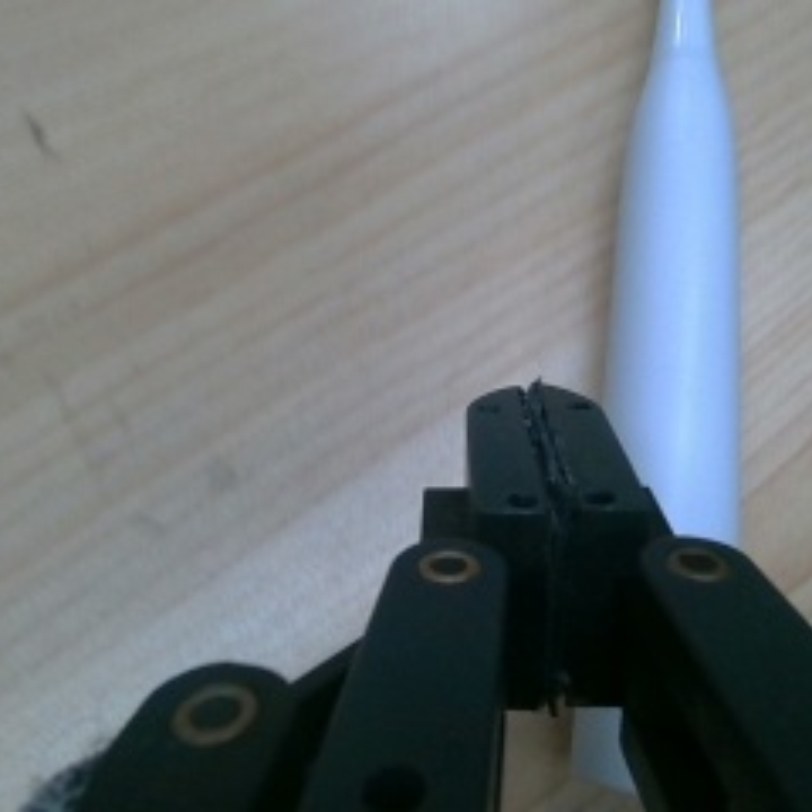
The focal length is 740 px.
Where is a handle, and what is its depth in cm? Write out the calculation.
Pixel: (674, 319)
Endpoints: (617, 272), (735, 272)
Size in pixels = 735 - 617 = 118 px
Actual size: about 2.3 cm
Depth = focal length * actual size / size in pixels = 740 * 2.3 / 118 = 14.4 cm
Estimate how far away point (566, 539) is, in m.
0.078
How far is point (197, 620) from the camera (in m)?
0.134
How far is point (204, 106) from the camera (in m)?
0.179
